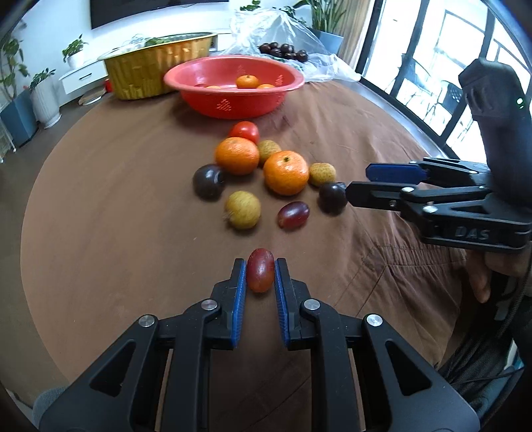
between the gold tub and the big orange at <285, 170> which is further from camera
The gold tub
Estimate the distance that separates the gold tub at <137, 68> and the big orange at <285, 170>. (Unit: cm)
About 30 centimeters
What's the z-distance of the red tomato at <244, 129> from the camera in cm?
About 19 centimeters
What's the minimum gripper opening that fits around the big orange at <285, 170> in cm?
About 4 centimeters
